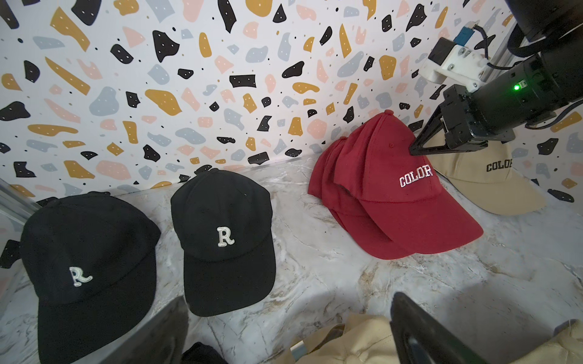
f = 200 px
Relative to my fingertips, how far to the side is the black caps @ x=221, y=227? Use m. 0.113m to the left or so.
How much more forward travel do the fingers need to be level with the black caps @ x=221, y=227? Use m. About 0.218m.
